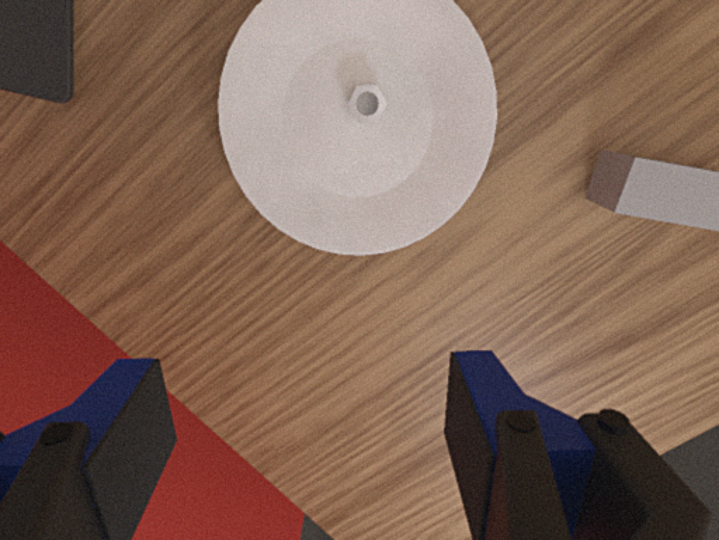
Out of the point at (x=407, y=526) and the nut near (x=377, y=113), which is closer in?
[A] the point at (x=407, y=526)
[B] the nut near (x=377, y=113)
[B] the nut near (x=377, y=113)

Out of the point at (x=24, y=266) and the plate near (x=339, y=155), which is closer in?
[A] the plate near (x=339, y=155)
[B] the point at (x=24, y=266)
[A] the plate near (x=339, y=155)

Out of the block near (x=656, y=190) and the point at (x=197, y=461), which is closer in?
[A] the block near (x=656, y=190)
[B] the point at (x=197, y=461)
[A] the block near (x=656, y=190)

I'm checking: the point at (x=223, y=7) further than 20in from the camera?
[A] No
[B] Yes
[A] No

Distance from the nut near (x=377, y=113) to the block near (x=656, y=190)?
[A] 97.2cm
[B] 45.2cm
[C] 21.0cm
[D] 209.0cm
[C] 21.0cm

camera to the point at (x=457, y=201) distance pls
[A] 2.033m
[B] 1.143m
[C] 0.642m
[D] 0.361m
[D] 0.361m

